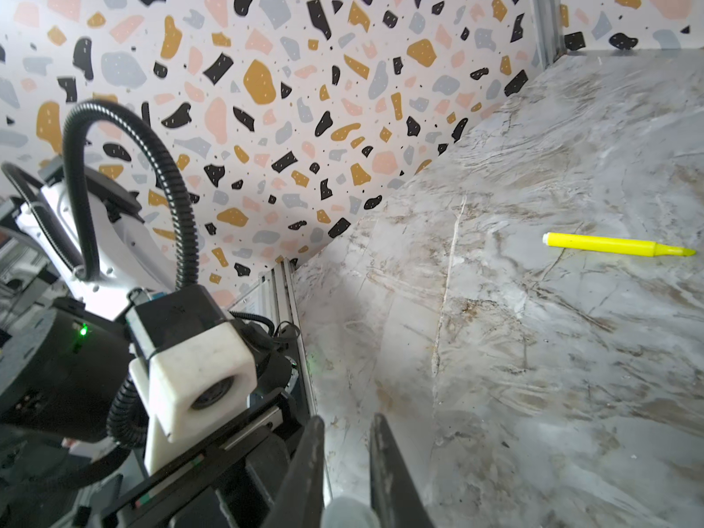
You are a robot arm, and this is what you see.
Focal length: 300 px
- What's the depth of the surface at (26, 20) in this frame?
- Maybe 42.0 centimetres.
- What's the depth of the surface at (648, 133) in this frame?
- Maybe 39.1 centimetres.
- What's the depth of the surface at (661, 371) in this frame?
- Maybe 25.2 centimetres.
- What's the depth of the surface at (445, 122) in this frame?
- Maybe 66.6 centimetres.
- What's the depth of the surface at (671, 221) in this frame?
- Maybe 31.5 centimetres.
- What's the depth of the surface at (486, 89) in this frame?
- Maybe 65.5 centimetres.
